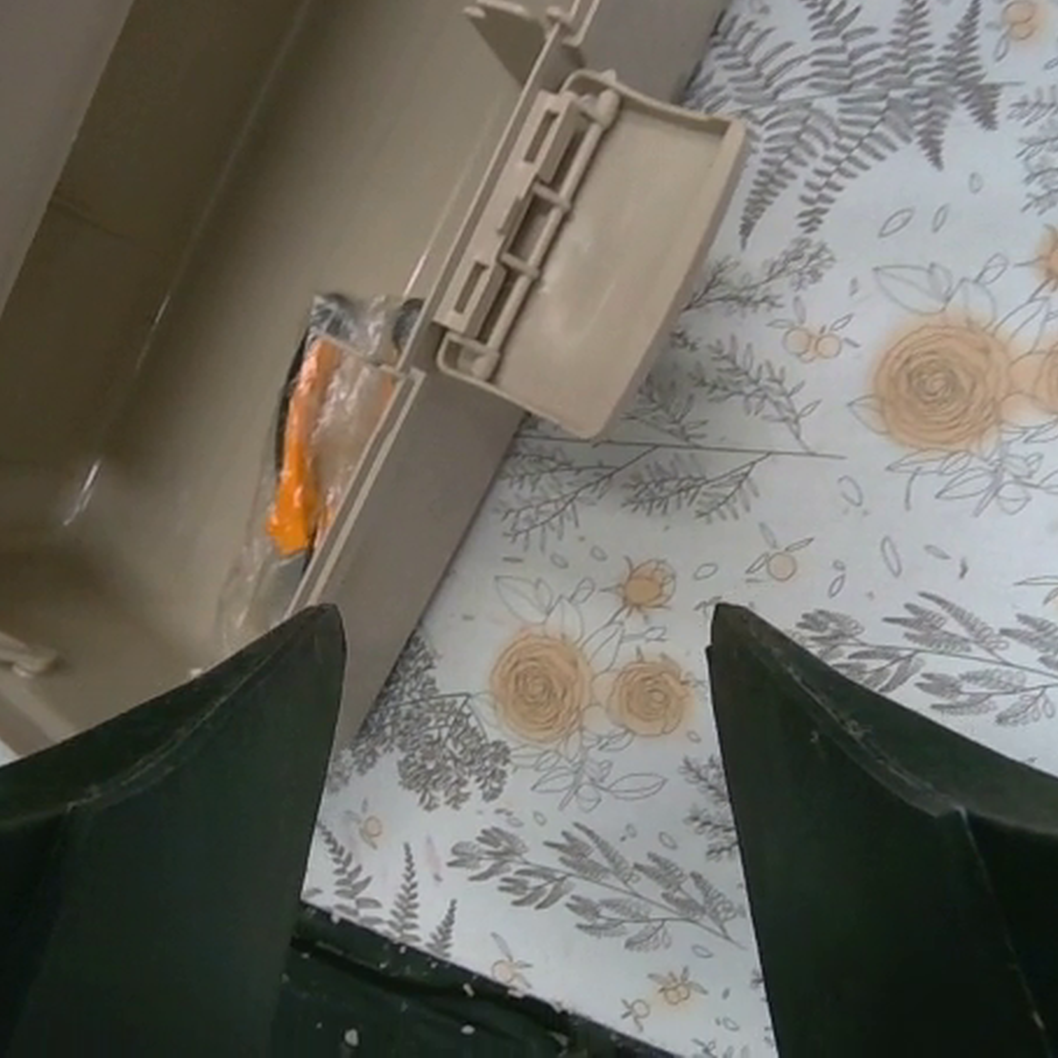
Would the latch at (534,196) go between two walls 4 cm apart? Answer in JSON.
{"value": true}
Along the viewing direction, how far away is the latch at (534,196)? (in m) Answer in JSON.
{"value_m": 0.243}
